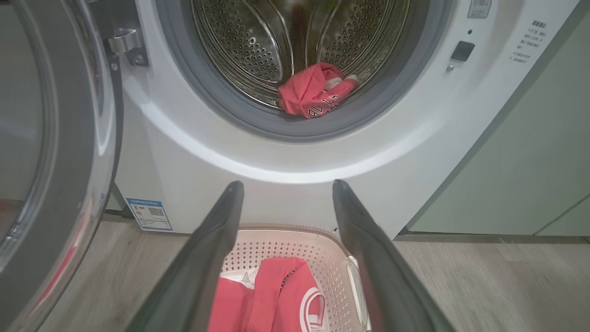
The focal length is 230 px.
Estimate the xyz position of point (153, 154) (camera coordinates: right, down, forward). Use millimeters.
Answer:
(-238, -34, 376)

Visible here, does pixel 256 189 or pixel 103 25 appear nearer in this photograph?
pixel 103 25

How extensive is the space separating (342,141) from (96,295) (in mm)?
593

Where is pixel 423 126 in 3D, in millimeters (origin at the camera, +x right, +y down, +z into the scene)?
(206, -78, 359)

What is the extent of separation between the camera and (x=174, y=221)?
0.511 m

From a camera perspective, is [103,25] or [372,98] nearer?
[103,25]

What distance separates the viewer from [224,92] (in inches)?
13.05

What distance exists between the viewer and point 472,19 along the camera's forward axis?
0.264 meters

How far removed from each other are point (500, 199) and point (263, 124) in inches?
22.16

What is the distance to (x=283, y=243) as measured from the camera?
485mm

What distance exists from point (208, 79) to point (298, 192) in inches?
9.79

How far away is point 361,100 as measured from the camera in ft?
1.162

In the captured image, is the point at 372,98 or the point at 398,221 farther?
the point at 398,221

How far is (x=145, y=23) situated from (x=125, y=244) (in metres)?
0.512

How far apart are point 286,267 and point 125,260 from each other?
383 millimetres

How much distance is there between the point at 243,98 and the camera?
367mm

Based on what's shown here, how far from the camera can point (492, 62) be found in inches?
11.10

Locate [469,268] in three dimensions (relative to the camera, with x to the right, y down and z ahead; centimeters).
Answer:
(50.7, 27.2, 63.5)

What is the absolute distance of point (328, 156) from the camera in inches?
16.06

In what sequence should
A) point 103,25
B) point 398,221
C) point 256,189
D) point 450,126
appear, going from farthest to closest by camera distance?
point 398,221
point 256,189
point 450,126
point 103,25

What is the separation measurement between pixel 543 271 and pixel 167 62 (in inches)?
43.89

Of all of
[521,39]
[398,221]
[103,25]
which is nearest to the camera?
[103,25]

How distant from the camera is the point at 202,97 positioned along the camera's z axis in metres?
0.331
